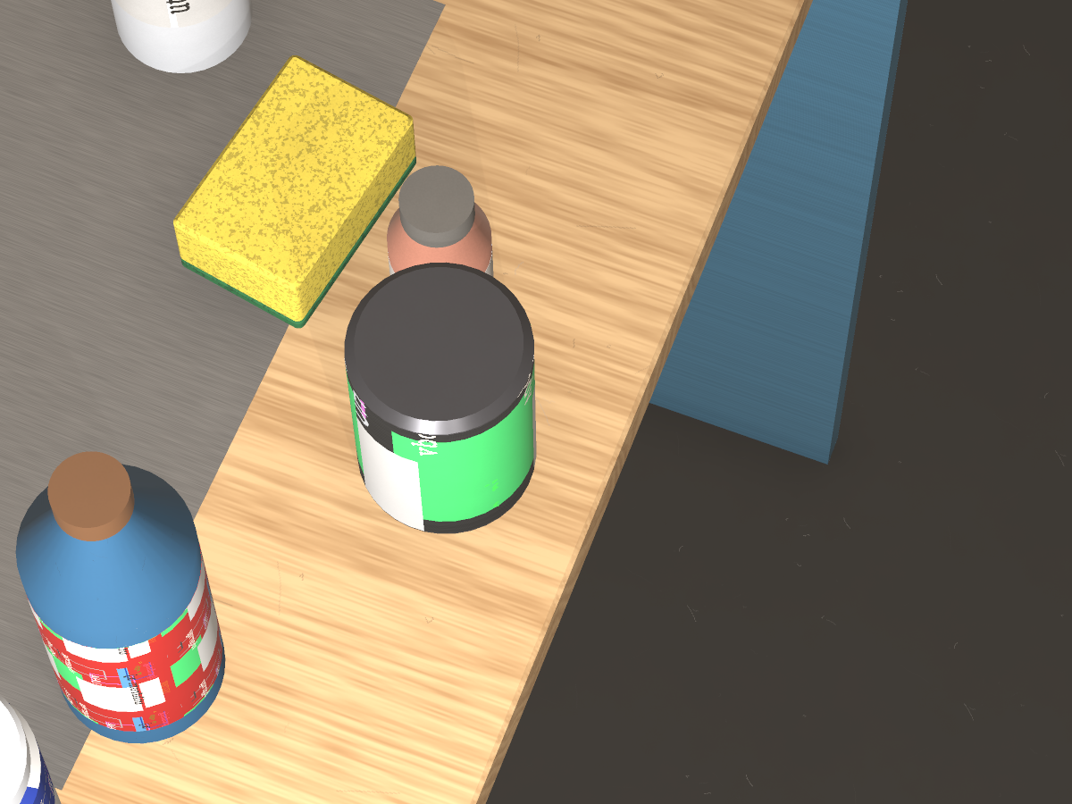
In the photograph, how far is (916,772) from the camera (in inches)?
95.94

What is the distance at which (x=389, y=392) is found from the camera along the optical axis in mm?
1471

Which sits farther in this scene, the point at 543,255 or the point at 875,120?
the point at 875,120

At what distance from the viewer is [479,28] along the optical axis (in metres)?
1.662

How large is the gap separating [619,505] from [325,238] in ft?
3.143

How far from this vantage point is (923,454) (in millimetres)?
2527

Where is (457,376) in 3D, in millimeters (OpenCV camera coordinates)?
(-30, -10, 1474)

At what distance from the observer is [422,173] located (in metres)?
1.510

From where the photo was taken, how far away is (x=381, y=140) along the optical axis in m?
1.594

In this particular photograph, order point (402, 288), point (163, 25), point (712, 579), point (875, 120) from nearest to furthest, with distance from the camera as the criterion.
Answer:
point (402, 288)
point (163, 25)
point (875, 120)
point (712, 579)

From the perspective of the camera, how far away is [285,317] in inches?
62.99

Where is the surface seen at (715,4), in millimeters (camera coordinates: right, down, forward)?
(78, -174, 1666)

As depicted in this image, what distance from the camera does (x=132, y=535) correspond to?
1.394 m

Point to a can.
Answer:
(442, 397)

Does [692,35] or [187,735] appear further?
[692,35]

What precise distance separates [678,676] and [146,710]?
1.001 metres

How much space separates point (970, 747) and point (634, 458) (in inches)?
11.56

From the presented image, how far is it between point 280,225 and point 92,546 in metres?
0.234
